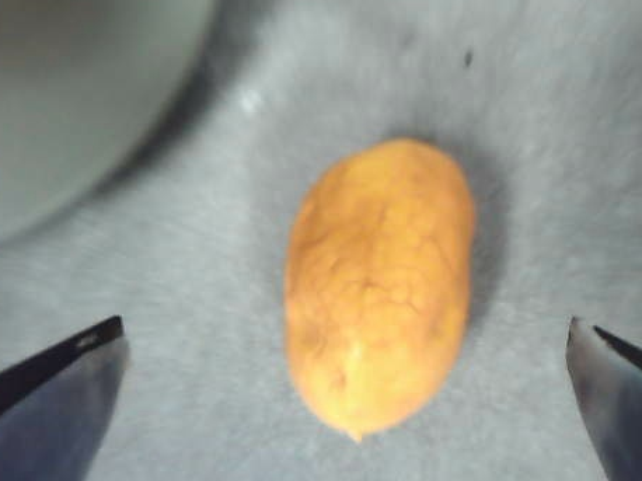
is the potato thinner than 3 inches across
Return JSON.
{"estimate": true}
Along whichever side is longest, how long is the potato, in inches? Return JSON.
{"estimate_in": 3.5}
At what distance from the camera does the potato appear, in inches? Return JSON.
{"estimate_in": 7.0}
